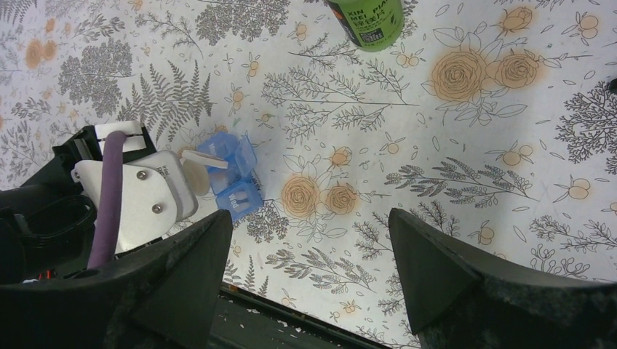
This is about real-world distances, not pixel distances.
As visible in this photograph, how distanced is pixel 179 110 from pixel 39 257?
22.8 cm

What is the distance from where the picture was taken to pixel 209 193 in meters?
0.345

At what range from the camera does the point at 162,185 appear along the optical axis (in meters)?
0.174

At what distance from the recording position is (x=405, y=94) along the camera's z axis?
0.883 feet

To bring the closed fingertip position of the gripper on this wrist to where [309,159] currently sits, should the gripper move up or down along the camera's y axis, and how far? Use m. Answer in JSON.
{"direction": "up", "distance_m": 0.036}

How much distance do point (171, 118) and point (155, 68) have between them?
0.233ft

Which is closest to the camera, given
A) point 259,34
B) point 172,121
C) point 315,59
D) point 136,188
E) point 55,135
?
point 136,188

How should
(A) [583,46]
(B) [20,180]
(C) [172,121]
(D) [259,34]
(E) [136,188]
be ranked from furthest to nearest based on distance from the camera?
(B) [20,180] → (C) [172,121] → (D) [259,34] → (A) [583,46] → (E) [136,188]

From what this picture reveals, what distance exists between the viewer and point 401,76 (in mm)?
271

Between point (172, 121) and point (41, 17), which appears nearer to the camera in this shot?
point (172, 121)

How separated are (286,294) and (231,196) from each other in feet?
0.360

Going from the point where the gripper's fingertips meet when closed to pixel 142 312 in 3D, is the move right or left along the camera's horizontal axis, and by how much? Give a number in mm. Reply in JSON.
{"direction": "left", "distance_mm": 39}

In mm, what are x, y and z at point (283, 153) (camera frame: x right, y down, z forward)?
(-28, -25, 313)

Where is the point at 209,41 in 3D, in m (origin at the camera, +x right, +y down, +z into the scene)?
(-0.116, -0.155, 0.354)

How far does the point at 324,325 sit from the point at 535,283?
25.9 centimetres

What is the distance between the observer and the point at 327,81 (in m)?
0.297

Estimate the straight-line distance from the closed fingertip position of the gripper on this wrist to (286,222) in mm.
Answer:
164

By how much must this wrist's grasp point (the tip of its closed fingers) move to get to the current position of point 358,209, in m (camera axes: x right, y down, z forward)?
(0.043, 0.010, 0.133)

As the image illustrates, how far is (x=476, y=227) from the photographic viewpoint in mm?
245

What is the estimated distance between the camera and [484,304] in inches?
2.68

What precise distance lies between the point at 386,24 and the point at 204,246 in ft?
0.708

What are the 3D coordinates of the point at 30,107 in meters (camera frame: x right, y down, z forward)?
(-0.439, -0.111, 0.487)

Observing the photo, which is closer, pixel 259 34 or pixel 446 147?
pixel 446 147

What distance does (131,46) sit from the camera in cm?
40.4

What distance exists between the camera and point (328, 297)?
290 mm

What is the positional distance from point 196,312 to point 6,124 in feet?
2.058
